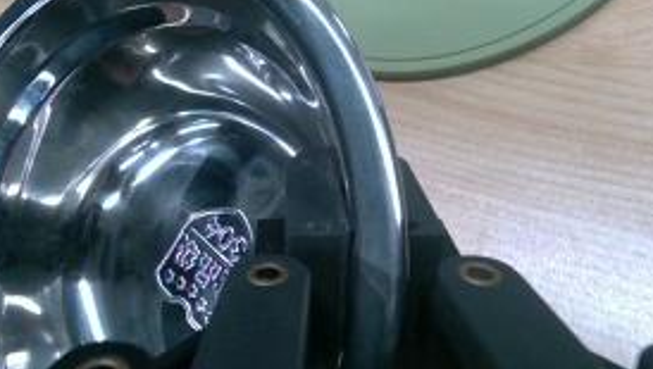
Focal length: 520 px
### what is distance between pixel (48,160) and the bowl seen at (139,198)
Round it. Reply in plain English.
distance from pixel (48,160) to the bowl seen at (139,198) is roughly 3 centimeters

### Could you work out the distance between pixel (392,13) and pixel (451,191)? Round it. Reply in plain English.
In the real scene, pixel (392,13) and pixel (451,191) are separated by 8 centimeters, point to point.

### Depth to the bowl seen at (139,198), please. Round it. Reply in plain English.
The bowl seen at (139,198) appears at a camera distance of 14 centimeters.

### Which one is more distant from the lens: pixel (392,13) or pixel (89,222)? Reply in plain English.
In terms of distance to the camera, between pixel (392,13) and pixel (89,222) the larger belongs to pixel (392,13).

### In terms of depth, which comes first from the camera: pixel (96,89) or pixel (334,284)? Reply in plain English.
From the camera's viewpoint, the closer of pixel (96,89) and pixel (334,284) is pixel (334,284).

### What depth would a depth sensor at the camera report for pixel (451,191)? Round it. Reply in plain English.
Along the camera's viewing axis, pixel (451,191) is 16 centimeters out.

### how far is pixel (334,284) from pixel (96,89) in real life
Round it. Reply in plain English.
The straight-line distance between pixel (96,89) and pixel (334,284) is 10 centimeters.

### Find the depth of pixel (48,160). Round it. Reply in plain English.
From the viewpoint of this photo, pixel (48,160) is 14 centimeters away.

